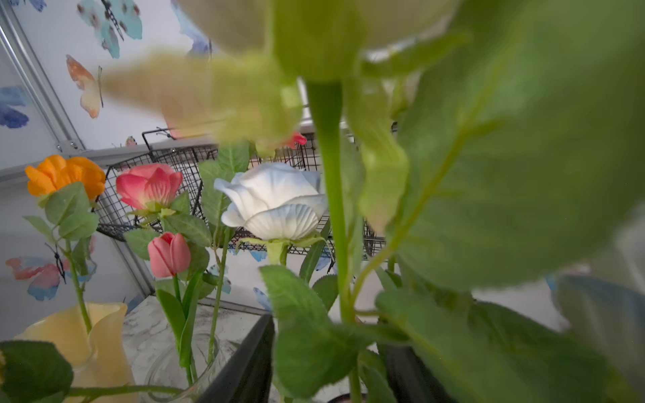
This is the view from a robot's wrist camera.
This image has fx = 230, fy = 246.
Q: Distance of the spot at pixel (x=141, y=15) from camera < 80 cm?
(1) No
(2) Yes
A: 2
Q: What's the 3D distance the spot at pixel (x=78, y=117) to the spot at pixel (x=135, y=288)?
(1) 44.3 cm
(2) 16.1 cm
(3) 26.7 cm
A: 1
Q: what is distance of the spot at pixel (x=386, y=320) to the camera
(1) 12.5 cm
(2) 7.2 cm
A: 2
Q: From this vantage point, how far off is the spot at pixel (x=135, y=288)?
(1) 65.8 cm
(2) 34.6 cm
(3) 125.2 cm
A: 1
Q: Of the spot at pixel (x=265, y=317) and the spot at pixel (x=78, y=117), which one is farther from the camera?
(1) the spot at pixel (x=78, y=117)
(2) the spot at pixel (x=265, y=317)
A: 1
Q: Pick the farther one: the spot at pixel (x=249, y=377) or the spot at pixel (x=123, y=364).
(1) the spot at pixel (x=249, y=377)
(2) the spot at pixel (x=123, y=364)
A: 2
